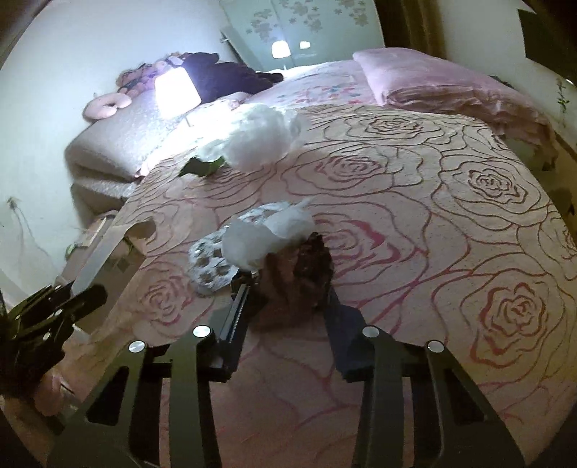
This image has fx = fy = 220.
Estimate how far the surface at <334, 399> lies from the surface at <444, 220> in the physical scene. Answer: 141 mm
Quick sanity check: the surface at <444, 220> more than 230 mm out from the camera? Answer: no
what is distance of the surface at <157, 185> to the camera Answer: 302 mm
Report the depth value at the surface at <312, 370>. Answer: 103 mm
